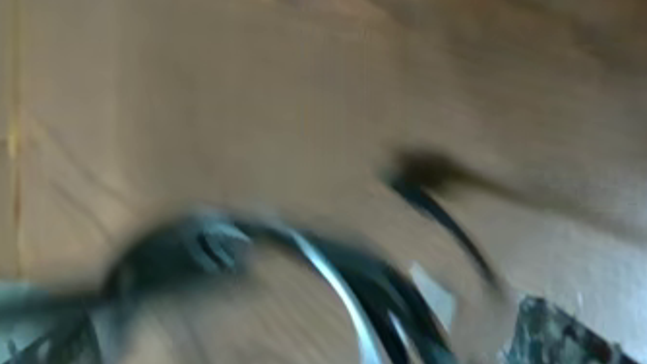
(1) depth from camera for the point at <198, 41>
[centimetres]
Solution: Maybe 39.1 centimetres.
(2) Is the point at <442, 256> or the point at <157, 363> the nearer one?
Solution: That's the point at <442, 256>.
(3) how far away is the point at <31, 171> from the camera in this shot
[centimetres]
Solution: Around 78.5 centimetres.
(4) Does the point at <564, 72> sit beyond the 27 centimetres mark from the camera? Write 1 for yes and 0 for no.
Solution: 0
